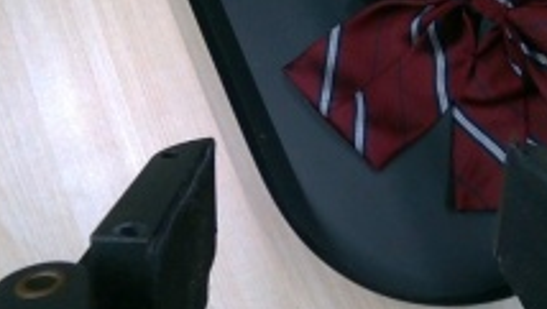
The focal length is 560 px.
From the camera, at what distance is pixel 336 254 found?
240 millimetres

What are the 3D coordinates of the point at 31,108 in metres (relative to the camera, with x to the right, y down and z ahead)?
(-0.115, -0.022, 0.272)

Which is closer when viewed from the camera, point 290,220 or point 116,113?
point 290,220

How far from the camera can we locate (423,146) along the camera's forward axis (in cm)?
24.4

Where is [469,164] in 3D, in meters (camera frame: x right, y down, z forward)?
(0.084, 0.004, 0.236)

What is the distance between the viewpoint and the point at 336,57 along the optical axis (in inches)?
9.82

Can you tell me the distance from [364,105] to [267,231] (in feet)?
0.231

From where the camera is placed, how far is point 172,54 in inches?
10.57

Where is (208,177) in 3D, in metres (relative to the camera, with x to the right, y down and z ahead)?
(-0.011, 0.004, 0.100)

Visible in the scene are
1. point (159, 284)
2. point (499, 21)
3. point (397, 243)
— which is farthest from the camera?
point (397, 243)

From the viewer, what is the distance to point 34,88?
0.898 feet

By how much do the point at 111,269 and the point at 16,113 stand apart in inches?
8.96

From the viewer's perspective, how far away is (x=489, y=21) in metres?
0.223

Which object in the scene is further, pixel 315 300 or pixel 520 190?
pixel 315 300

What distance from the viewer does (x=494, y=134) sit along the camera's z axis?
23.3cm

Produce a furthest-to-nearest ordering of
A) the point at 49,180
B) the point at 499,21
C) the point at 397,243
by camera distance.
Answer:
the point at 49,180, the point at 397,243, the point at 499,21

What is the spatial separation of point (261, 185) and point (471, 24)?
0.114m

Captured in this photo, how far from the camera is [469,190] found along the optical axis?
234mm

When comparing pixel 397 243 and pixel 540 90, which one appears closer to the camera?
pixel 540 90

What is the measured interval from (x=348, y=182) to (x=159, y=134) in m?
0.090

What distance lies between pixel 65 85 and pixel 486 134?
0.197m

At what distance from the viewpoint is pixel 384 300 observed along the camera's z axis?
0.237 metres

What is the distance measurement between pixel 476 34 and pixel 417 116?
0.140 ft
